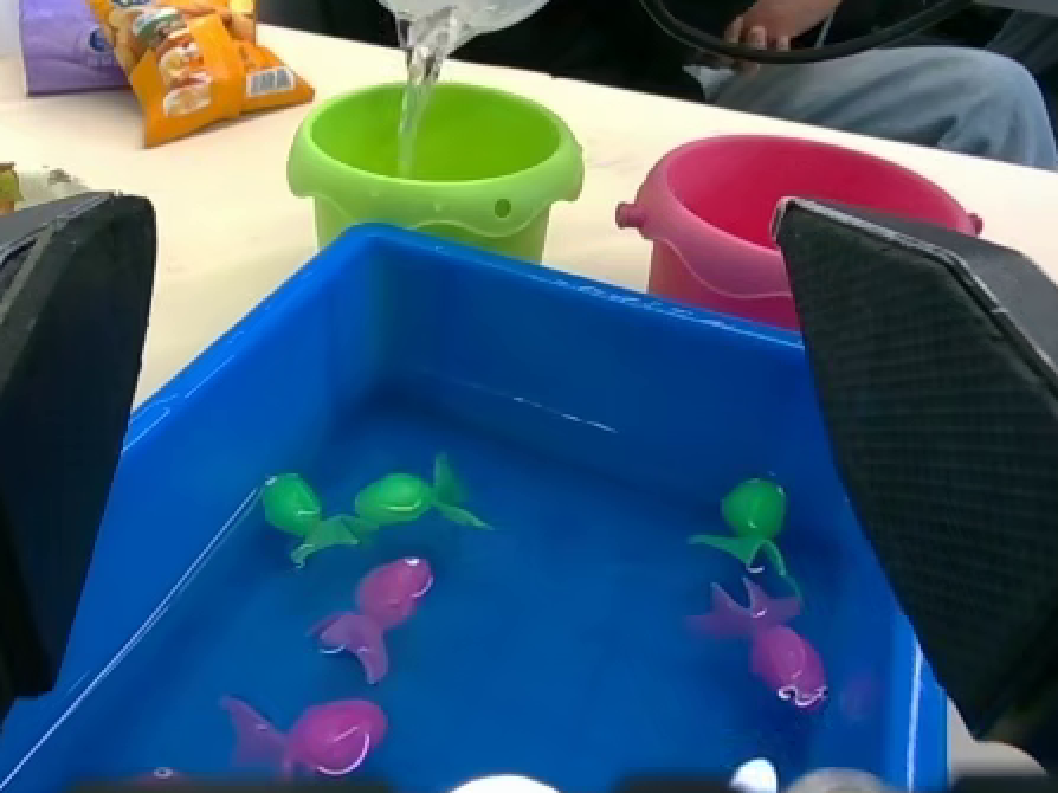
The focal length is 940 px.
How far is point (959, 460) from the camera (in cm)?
6.9
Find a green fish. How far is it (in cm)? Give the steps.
Position in the image: (292, 510)
Edges: (280, 477), (326, 549)
Span in pixels = √((326 - 280)² + (549 - 477)²) = 85 px
Actual span ≈ 2.6 cm
Depth = focal length · actual span / span in pixels = 940 · 2.6 / 85 = 28.8 cm
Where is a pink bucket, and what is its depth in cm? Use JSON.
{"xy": [708, 245], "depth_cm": 31.4}
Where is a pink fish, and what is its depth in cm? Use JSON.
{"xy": [782, 654], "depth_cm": 24.9}
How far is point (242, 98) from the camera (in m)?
0.623
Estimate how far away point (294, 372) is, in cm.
29.5
